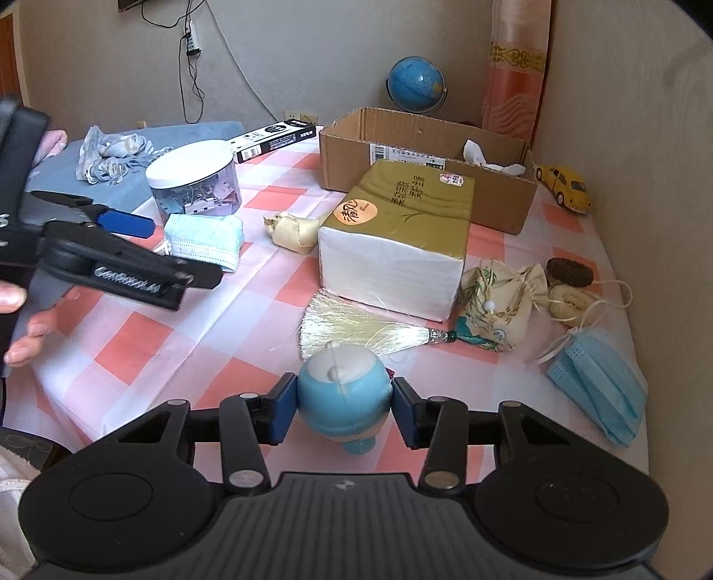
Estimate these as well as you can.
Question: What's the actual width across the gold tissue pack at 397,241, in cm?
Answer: 9.5 centimetres, roughly.

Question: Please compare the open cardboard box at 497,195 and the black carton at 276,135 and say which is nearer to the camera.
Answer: The open cardboard box is closest.

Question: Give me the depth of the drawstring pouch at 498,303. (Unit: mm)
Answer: Approximately 209 millimetres.

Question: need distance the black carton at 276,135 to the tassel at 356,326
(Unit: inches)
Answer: approx 15.5 inches

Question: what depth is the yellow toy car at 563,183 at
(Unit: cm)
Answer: Estimated at 36.4 centimetres.

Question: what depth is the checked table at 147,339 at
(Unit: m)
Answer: 0.225 metres, roughly.

